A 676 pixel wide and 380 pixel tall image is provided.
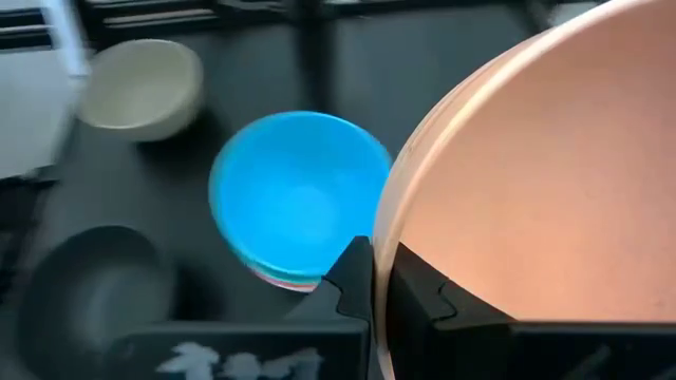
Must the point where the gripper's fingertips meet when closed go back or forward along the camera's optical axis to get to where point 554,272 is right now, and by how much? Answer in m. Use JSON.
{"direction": "forward", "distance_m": 0.023}

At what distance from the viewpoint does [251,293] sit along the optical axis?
0.400 m

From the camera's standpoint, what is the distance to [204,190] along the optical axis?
0.465 metres

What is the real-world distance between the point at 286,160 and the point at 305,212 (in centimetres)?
5.4

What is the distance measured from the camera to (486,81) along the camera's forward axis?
0.075 m

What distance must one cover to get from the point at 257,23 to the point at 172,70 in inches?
8.00

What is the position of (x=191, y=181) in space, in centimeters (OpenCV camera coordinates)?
(-20.5, -1.6, 47.3)

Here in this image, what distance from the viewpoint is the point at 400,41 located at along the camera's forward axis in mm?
590

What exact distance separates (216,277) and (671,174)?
408 millimetres

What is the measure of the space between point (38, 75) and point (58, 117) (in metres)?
0.126

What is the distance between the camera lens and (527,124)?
0.358 feet

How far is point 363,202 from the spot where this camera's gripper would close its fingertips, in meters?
0.215

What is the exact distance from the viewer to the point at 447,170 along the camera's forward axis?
0.106m

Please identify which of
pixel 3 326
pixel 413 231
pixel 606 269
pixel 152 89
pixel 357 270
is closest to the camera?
pixel 357 270

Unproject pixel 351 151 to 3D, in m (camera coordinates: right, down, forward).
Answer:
(0.012, -0.040, 0.329)

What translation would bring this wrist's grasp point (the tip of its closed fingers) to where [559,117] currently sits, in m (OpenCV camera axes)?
(0.062, -0.043, 0.002)

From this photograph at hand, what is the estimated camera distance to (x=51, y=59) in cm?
62.4

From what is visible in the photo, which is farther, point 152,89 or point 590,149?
point 152,89

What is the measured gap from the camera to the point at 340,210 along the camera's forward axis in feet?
1.069

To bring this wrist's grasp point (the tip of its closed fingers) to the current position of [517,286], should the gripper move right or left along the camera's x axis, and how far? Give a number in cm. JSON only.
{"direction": "right", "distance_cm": 5.8}

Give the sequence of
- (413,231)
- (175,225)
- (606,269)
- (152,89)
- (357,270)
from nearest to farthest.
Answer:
(357,270), (413,231), (606,269), (175,225), (152,89)

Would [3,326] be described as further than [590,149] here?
Yes

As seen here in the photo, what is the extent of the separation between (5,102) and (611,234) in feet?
2.714

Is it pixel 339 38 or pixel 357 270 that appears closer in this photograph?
pixel 357 270

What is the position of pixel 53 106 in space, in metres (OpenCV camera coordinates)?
(-0.484, -0.147, 0.570)

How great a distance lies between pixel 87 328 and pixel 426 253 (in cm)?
40.6

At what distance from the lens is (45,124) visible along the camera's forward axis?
21.69 inches
